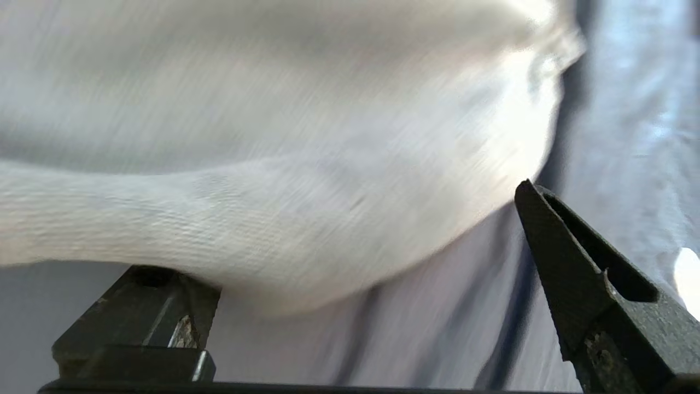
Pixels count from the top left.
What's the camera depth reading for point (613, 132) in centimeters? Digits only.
31.1
